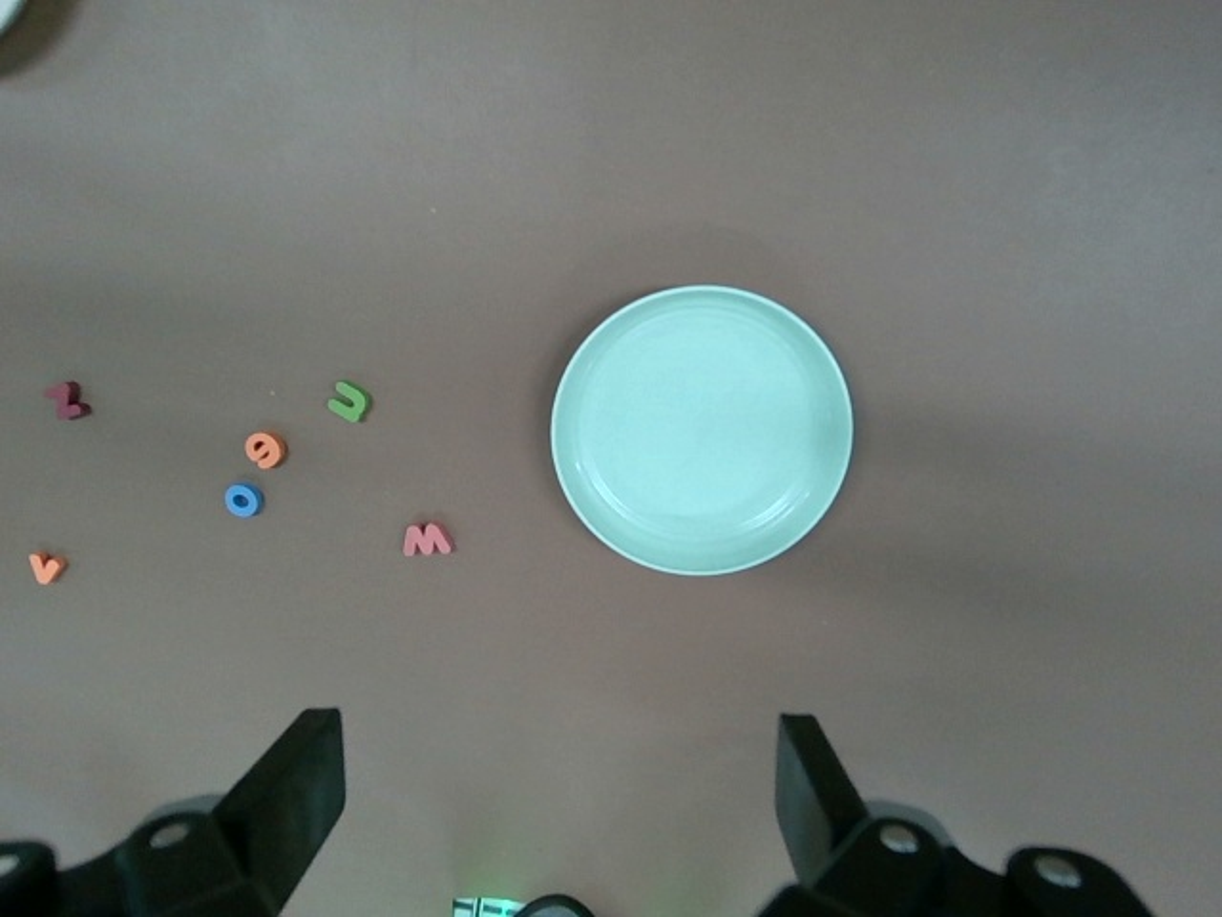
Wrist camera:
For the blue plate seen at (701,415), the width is 7.7 inches.
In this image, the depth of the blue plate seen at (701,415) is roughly 19.8 inches.
